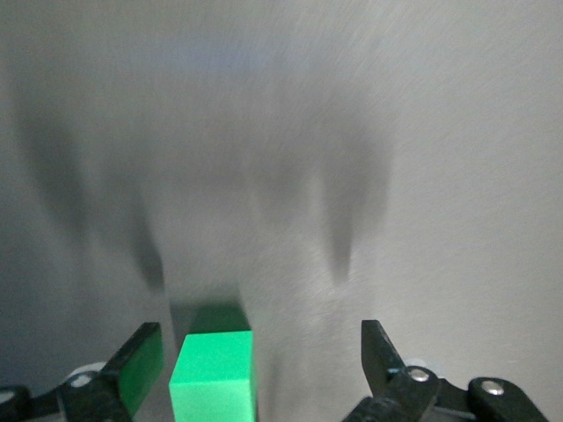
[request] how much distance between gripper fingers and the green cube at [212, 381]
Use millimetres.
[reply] About 32 millimetres.
